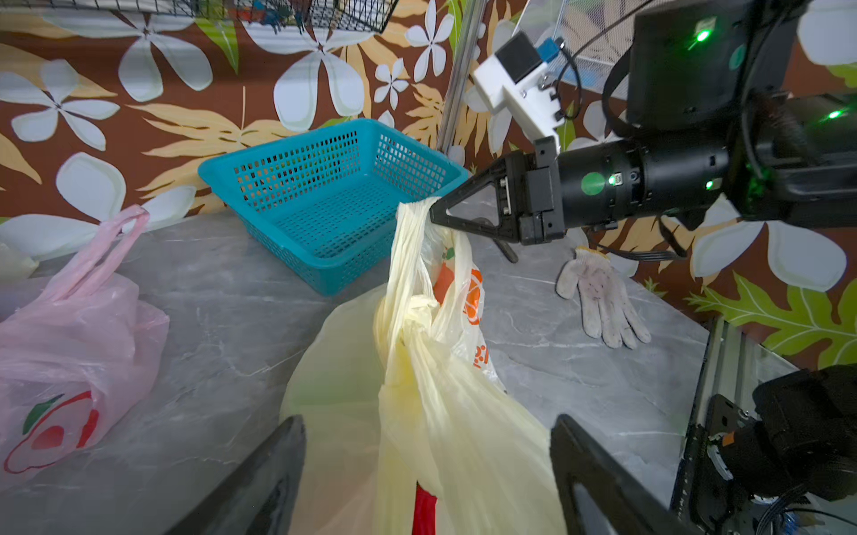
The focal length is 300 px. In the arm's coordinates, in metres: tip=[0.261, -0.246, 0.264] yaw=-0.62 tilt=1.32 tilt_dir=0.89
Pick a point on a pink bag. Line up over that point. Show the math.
Pink bag: pixel (81, 342)
Going straight down, the gripper lands: below the picture
Error right in the picture ≈ -0.250 m
Error up in the picture ≈ 0.104 m
Picture right, in the arm's axes = (cos(yaw), sin(yaw)) = (cos(-0.62), sin(-0.62)) = (0.814, -0.581)
Picture up, in the arm's axes = (-sin(yaw), cos(yaw)) = (0.581, 0.814)
Move = error right · picture right + error up · picture up = -0.250 · (0.814, -0.581) + 0.104 · (0.581, 0.814) = (-0.143, 0.230) m
Goal = tip + move = (0.261, -0.246) + (-0.143, 0.230) = (0.118, -0.016) m
Length of the move = √((-0.143)² + 0.230²) = 0.271 m
Lined up already (within 0.02 m)? 0.271 ≥ 0.02, so no
